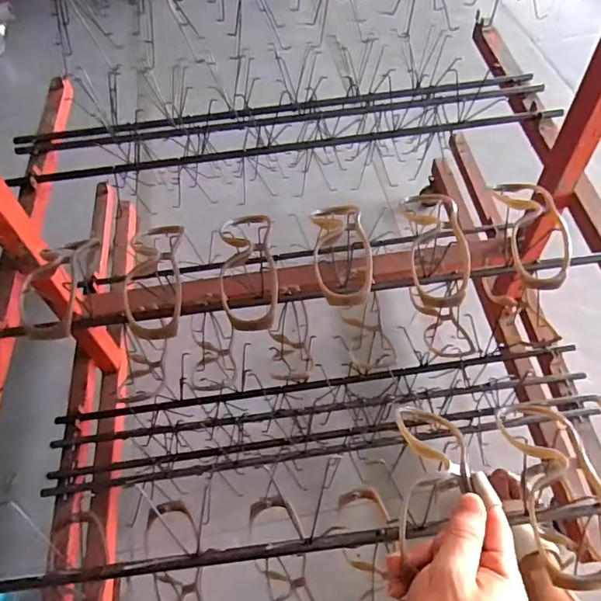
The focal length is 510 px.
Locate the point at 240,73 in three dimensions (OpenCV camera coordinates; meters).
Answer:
(-0.082, -0.310, 0.692)

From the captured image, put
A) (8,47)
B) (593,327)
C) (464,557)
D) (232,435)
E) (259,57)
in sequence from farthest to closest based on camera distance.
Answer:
(8,47)
(593,327)
(232,435)
(259,57)
(464,557)

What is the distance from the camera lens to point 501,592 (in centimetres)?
31.1

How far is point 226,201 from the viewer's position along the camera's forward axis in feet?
2.513

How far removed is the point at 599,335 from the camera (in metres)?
0.953

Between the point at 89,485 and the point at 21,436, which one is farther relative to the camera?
the point at 21,436

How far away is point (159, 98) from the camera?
699mm

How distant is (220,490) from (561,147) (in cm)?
64.2

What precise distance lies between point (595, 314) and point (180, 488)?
0.804 metres

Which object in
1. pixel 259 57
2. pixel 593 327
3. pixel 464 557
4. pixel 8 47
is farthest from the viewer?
pixel 8 47

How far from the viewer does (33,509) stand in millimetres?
817

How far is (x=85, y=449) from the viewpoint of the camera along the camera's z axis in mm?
735

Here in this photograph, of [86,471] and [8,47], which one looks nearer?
[86,471]

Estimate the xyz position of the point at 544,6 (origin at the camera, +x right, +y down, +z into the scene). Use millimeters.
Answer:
(684, -823, 1421)

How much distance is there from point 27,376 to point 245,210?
1.513ft

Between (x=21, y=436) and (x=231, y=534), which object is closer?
(x=231, y=534)

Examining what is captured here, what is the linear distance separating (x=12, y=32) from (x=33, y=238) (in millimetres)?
1067

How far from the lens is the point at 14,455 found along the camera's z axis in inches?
32.27

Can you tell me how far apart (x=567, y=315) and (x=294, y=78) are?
69.4cm

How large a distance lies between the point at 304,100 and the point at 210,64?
0.447 feet

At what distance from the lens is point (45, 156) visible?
0.710 metres

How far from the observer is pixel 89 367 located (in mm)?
781

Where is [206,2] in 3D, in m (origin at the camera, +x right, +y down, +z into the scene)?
(-0.118, -0.375, 0.639)
